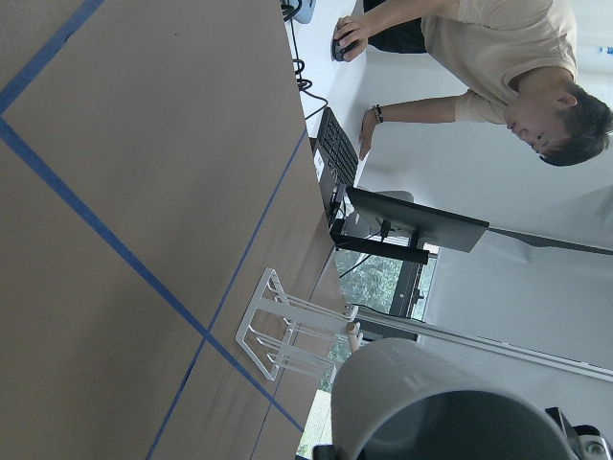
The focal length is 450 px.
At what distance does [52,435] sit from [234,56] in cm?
42.5

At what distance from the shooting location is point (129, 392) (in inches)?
18.27

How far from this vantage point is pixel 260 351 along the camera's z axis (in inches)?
31.33

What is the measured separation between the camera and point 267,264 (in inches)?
29.54

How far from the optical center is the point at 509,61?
1282mm

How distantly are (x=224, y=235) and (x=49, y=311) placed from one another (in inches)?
10.39

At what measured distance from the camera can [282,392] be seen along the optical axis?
98.2 cm

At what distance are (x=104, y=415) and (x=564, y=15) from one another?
1.356 meters

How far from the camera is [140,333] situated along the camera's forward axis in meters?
0.461

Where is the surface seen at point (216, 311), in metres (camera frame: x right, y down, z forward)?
(-0.124, 0.109, 0.613)

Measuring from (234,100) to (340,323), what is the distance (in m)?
0.349

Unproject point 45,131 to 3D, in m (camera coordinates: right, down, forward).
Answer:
(-0.183, -0.071, 0.312)

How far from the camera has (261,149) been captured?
63.7 centimetres

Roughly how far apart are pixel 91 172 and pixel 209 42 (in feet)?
0.662

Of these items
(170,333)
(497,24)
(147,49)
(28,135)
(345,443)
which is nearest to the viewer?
(345,443)

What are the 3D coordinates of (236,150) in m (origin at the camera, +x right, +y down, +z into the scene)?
(-0.091, -0.104, 0.570)

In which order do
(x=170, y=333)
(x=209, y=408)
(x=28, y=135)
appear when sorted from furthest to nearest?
(x=209, y=408), (x=170, y=333), (x=28, y=135)

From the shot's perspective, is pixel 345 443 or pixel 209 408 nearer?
pixel 345 443

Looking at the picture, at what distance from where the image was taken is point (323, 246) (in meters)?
1.045

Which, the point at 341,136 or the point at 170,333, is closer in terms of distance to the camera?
the point at 170,333

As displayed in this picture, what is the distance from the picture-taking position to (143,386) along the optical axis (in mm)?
484

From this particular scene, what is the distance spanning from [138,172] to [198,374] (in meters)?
0.311

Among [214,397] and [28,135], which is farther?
[214,397]
